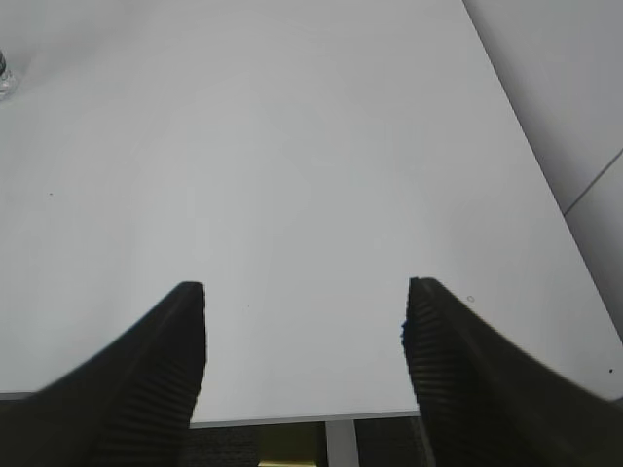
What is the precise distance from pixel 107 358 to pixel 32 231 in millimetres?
357

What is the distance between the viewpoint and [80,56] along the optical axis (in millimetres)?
511

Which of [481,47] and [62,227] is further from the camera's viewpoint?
[481,47]

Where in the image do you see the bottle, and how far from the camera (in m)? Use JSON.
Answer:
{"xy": [5, 77], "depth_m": 0.479}

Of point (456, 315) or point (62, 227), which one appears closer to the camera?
point (456, 315)

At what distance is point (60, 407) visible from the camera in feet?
0.227

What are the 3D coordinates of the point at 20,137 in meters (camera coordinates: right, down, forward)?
(-0.267, -0.071, 0.439)

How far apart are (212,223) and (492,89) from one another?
36.8 cm

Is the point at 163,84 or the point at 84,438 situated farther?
the point at 163,84

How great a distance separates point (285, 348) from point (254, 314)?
0.117ft

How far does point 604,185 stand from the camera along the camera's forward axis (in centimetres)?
47.6

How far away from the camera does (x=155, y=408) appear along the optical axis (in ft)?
0.279

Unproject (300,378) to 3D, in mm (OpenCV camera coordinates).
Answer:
(-10, 117, 343)

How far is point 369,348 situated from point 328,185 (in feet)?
0.521

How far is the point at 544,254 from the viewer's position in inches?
17.05

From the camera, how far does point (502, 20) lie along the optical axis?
615mm

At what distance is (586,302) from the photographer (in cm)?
40.9

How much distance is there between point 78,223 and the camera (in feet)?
1.295
